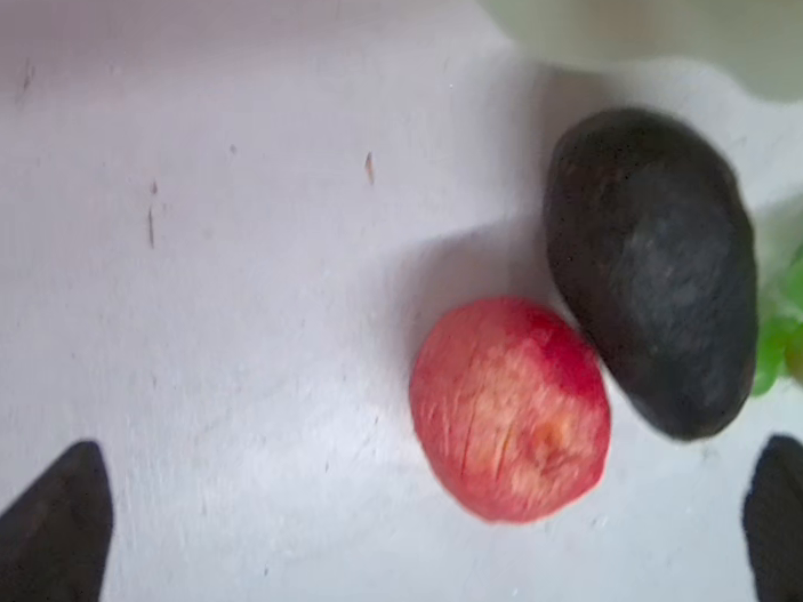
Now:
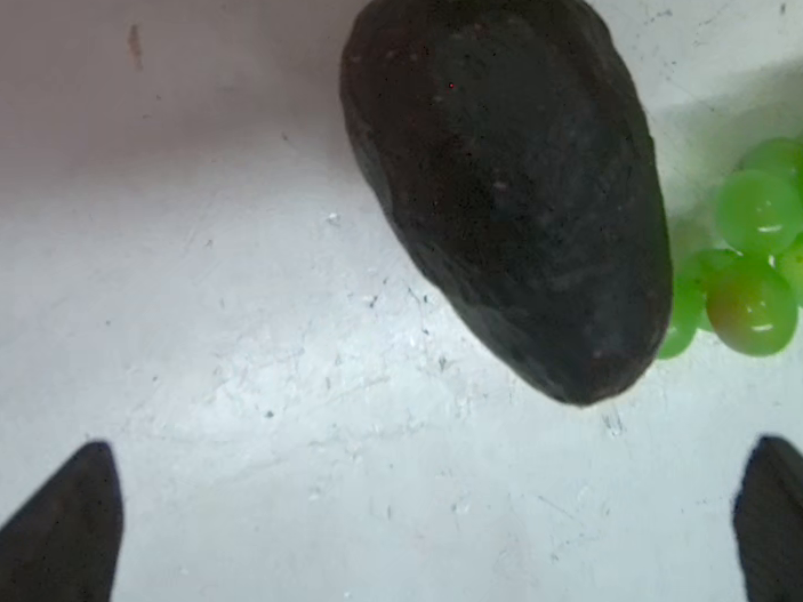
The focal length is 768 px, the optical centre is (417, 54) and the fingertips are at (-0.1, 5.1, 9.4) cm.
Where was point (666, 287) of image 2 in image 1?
[753, 348]
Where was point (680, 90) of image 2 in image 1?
[755, 197]
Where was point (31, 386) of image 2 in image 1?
[286, 427]
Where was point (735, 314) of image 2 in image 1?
out of view
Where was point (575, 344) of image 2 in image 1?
[691, 391]
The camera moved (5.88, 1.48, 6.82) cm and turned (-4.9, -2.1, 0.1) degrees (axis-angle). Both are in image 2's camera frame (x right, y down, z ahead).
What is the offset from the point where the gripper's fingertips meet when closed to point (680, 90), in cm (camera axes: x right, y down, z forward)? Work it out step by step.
Match in image 1: (755, 197)
Lens distortion: small
Without the rotation = (755, 197) rotated by (4.9, 2.1, -0.1) degrees = (785, 131)
Parallax in x = 785 - 680 = 105 px
Pixels from centre = 785 - 417 = 368 px
Depth = (focal length · move right - pixels from centre · move ahead) / parallax = (768 · 5.88 - 368 · 6.82) / 105 = (4515.84 - 2509.76) / 105 = 2006.08 / 105 = 19.1 cm
Right of the camera = (x - centre x) · depth / focal length = (680 - 417) · 19.1 / 768 = 6.5 cm
Down from the camera = (y - centre y) · depth / focal length = (90 - 54) · 19.1 / 768 = 0.9 cm
Offset = (right, down, depth) - fingertips = (6.5, 0.9, 19.1) - (-0.1, 5.1, 9.4) = (6.6, -4.2, 9.7) cm
Between the fingers? no
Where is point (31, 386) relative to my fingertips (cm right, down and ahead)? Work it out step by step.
Match in image 1: (286, 427)
Lens distortion: small
Without the rotation = (286, 427) rotated by (4.9, 2.1, -0.1) degrees = (320, 347)
Parallax in x = 320 - 31 = 289 px
Pixels from centre = 320 - 417 = -97 px
Depth = (focal length · move right - pixels from centre · move ahead) / parallax = (768 · 5.88 - (-97) · 6.82) / 289 = (4515.84 - (-661.54)) / 289 = 5177.38 / 289 = 17.9 cm
Right of the camera ≈ -9.0 cm
Down from the camera ≈ 7.2 cm
Offset = (right, down, depth) - fingertips = (-9.0, 7.2, 17.9) - (-0.1, 5.1, 9.4) = (-8.9, 2.1, 8.5) cm
Between the fingers? no
